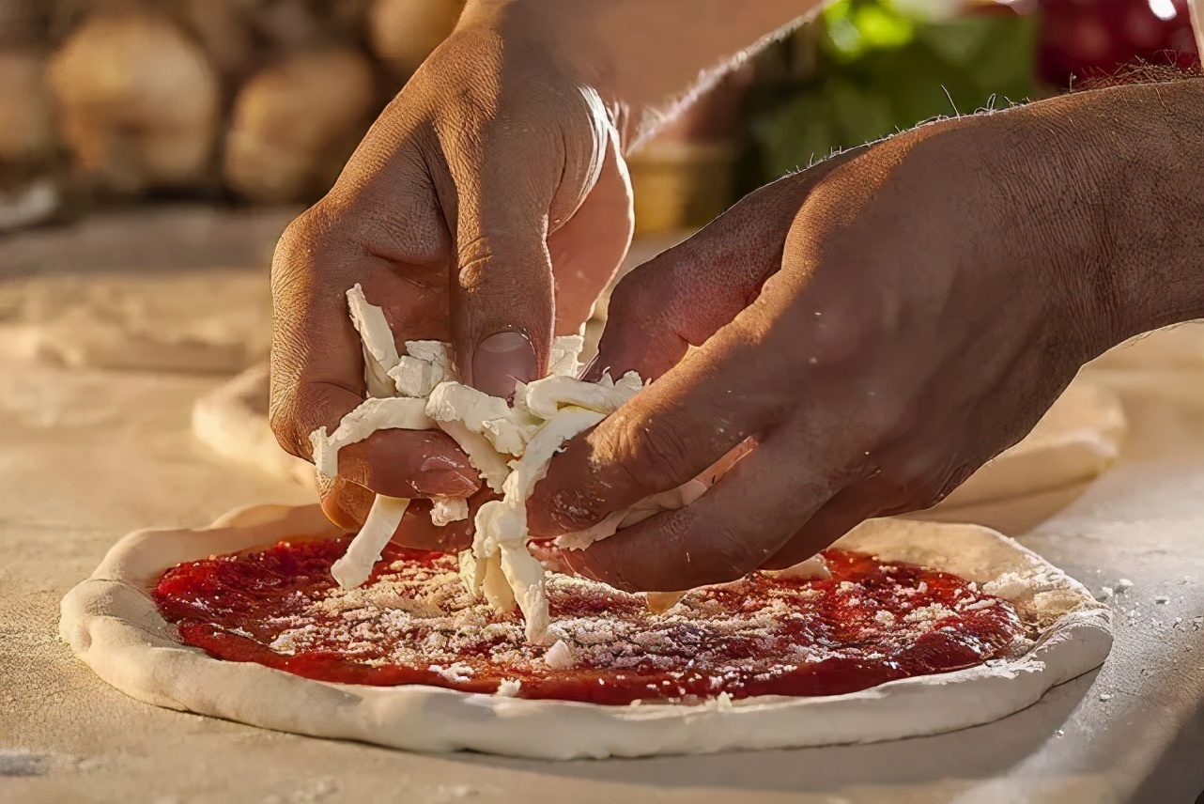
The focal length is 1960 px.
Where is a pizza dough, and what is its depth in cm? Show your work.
Position in the image: (573, 730)
Edges: (75, 650), (1093, 664)
Size in the image = sqrt((1093 - 75)^2 + (664 - 650)^2) = 1018 px
True size ≈ 26.0 cm
Distance from the camera = focal length * true size / size in the image = 1960 * 26.0 / 1018 = 50.1 cm
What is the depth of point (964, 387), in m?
0.484
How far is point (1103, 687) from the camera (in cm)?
52.9
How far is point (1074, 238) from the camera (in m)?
0.491
